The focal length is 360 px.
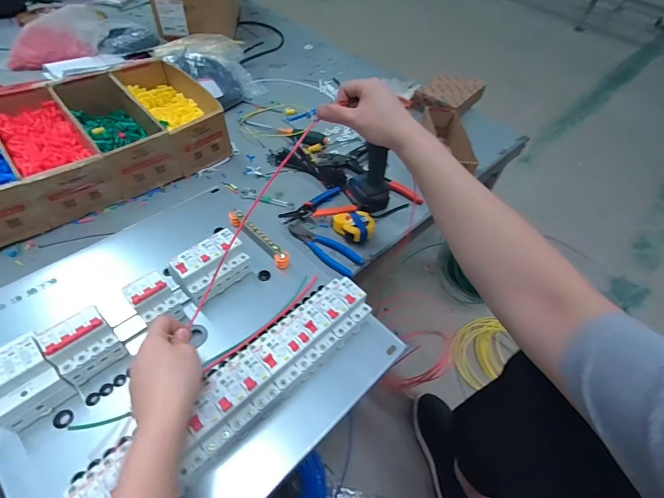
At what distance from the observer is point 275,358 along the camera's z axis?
463 millimetres

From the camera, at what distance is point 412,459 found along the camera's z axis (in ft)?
2.839

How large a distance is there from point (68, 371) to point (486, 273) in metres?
0.536

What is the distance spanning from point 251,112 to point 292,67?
1.108 feet

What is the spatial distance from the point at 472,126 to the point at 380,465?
3.581 feet

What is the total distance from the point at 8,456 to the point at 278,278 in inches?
16.16

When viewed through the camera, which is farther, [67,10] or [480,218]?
[67,10]

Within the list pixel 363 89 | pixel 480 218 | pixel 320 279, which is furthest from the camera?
pixel 320 279

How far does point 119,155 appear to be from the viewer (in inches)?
26.39

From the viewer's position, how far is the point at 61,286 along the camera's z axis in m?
0.589

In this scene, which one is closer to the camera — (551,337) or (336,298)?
(551,337)

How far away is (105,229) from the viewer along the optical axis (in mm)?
687

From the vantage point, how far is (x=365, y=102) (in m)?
0.493

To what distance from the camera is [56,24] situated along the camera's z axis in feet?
3.514

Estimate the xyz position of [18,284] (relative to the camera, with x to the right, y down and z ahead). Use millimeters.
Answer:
(-514, 59, 584)

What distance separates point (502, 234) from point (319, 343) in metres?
0.282

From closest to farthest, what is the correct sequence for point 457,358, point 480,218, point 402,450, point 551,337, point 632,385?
point 632,385 < point 551,337 < point 480,218 < point 402,450 < point 457,358

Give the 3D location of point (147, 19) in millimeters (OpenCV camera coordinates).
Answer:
(-744, -925, 1440)

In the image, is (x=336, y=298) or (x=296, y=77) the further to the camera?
(x=296, y=77)

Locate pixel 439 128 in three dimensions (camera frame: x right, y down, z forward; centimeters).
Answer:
(31.4, -35.0, 103.7)

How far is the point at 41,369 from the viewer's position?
0.439 metres

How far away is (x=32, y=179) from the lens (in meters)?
0.603

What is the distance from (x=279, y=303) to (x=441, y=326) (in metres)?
0.666
